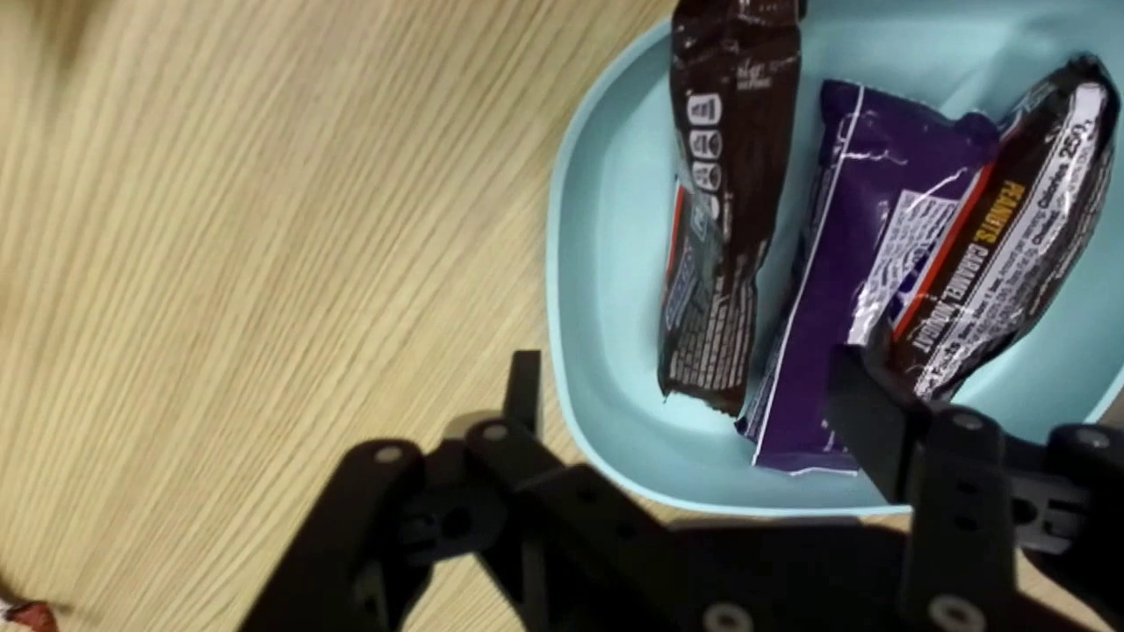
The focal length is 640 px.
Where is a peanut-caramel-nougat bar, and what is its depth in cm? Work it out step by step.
Pixel: (1002, 237)
Edge pixels: (971, 206), (1075, 263)
Size in the image = √((1075 − 971)² + (263 − 206)²) = 119 px
Physical size ≈ 3.4 cm
Depth = focal length × physical size ÷ size in the image = 640 × 3.4 ÷ 119 = 18.3 cm
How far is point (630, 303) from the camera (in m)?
0.237
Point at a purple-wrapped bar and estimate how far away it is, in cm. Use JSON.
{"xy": [831, 290], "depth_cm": 20.0}
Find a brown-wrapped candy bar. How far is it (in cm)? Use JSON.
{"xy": [734, 201], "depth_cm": 17.5}
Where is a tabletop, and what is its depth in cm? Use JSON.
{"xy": [289, 219], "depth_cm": 22.9}
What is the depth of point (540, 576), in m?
0.101
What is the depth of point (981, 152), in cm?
17.7
